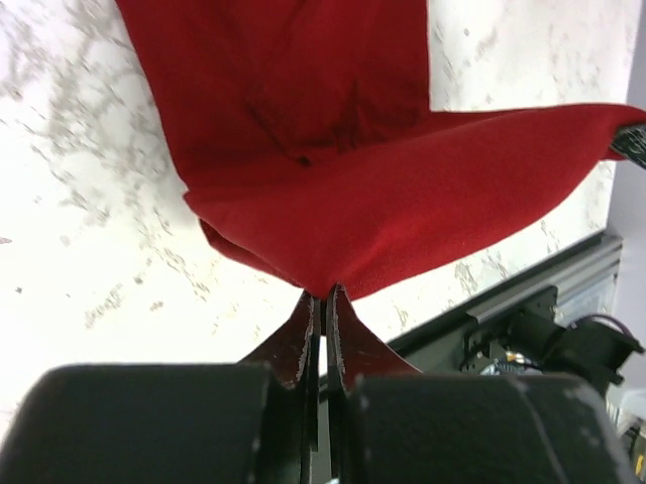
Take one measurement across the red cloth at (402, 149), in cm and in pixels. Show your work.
Real size ≈ 27.2 cm
Edge pixels: (171, 149), (609, 149)
Size in the image = 609 - 171 = 438 px
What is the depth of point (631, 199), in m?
0.660
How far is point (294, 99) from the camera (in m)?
0.303
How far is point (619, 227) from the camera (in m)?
0.695
